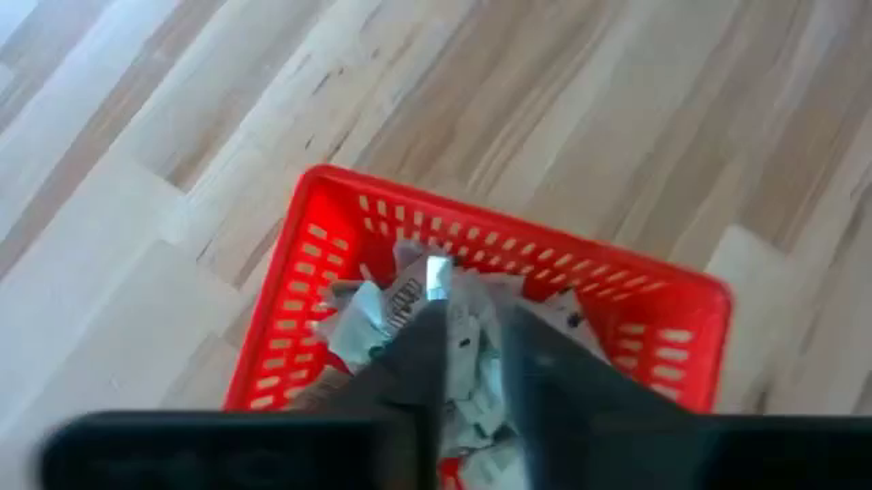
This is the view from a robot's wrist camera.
The lateral correction needed for the red basket near <654, 291> is to the right.
